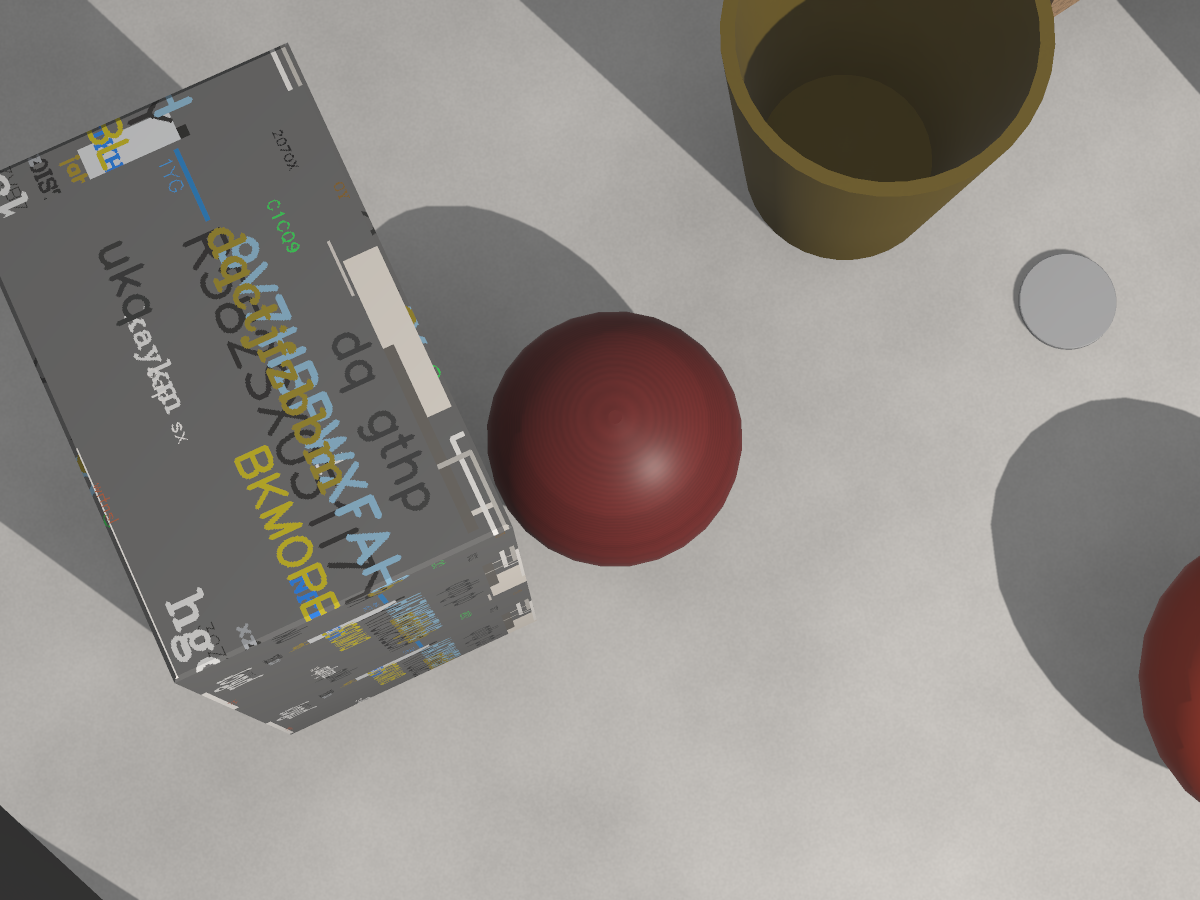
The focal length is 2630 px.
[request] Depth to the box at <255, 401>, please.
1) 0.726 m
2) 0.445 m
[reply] 2
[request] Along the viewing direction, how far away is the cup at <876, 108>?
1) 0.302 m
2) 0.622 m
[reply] 2
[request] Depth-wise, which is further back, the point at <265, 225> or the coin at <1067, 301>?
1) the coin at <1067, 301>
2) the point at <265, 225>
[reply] 1
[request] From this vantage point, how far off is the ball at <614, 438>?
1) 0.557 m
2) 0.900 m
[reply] 1
